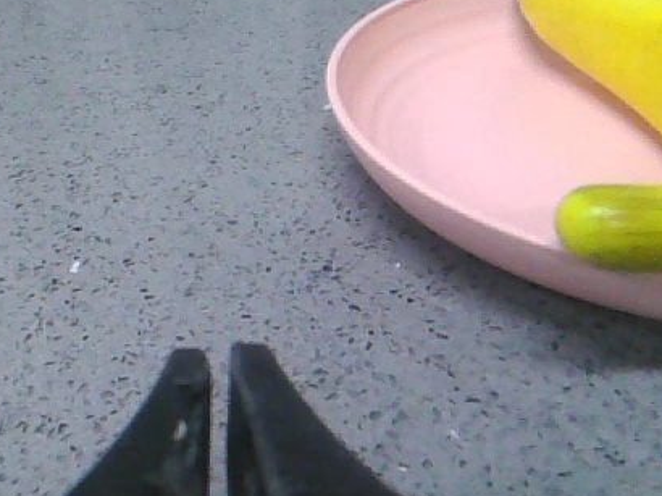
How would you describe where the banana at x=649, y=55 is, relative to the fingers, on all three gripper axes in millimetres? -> Along the gripper's own axes, the banana at x=649, y=55 is offset from the fingertips by 128 millimetres to the right, 33 millimetres up and 135 millimetres forward.
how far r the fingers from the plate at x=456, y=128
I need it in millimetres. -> Measured from the fingertips, the plate at x=456, y=128 is 180 millimetres away.
